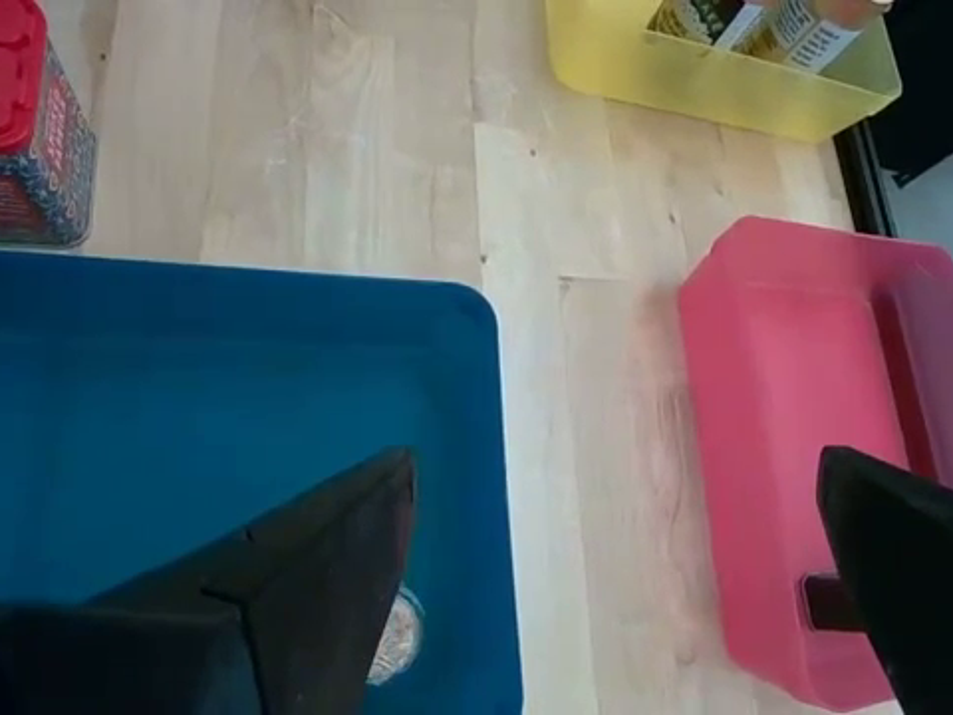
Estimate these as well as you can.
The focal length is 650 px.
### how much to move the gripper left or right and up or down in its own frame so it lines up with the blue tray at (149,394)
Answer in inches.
It's 7.5in left and 2.3in down in the gripper's frame.

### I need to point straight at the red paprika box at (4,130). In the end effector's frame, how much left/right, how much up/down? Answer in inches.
Shift 7.9in left and 2.1in up.

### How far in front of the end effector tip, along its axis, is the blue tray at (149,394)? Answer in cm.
About 16.4cm, forward only.

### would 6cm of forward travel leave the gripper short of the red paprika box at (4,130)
yes

